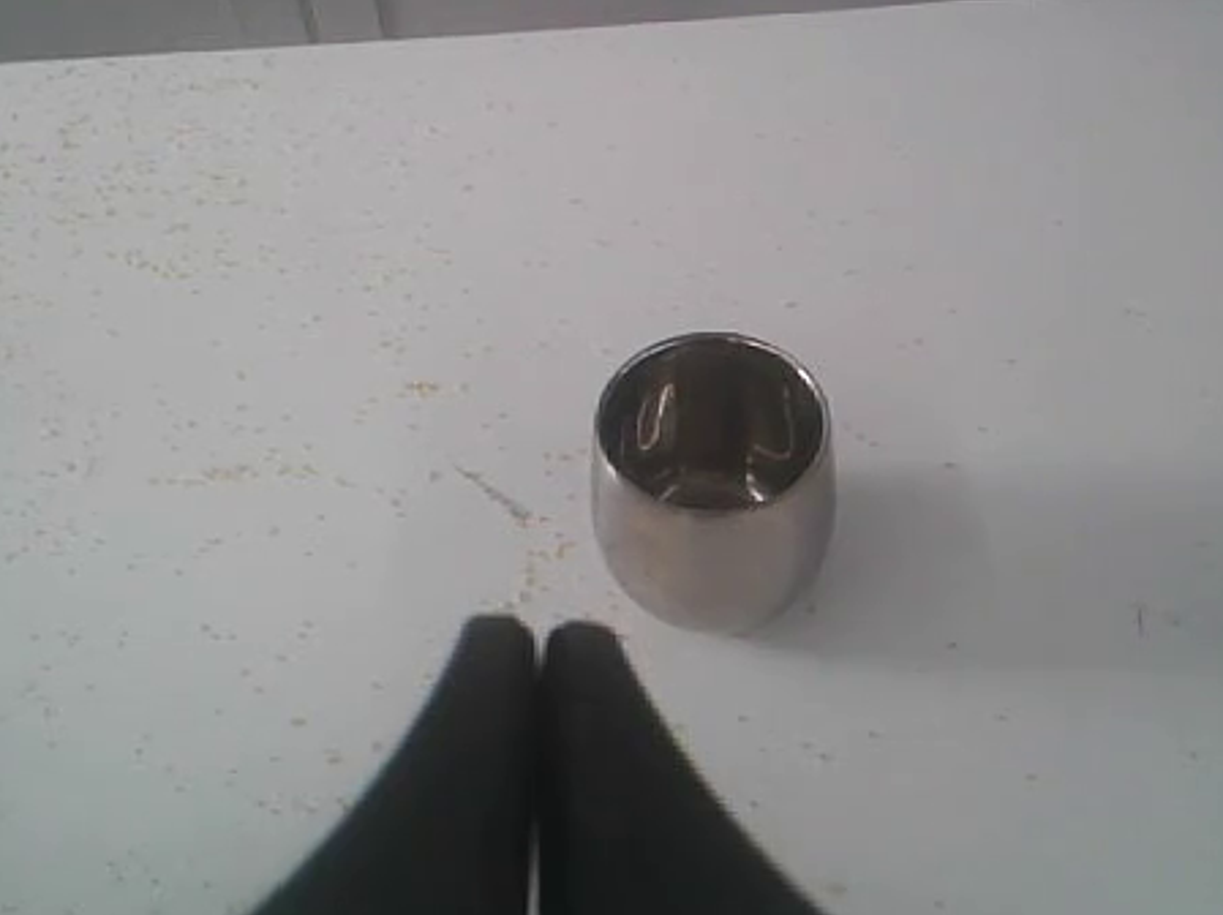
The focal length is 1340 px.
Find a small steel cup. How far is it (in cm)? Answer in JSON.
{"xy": [715, 423], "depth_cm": 45.2}
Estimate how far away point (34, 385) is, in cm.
55.0
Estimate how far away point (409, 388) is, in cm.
52.4
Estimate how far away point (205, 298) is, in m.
0.572
